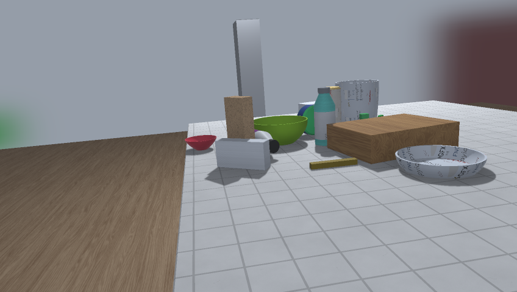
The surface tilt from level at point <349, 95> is 89°.
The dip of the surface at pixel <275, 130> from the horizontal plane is 77°.
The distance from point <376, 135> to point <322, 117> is 194 millimeters.
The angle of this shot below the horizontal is 13°.
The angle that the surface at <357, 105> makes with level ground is 87°.
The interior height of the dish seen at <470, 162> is 23 millimeters.
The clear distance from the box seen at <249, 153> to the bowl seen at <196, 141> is 135 millimeters.
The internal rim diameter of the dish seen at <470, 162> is 142 millimeters.
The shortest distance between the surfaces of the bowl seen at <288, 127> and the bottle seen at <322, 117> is 21 millimeters.
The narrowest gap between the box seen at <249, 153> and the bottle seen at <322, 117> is 202 millimeters.
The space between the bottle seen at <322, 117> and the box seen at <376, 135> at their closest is 19 millimeters.
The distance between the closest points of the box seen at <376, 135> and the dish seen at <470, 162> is 11 millimeters.
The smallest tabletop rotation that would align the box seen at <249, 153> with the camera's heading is 63°.
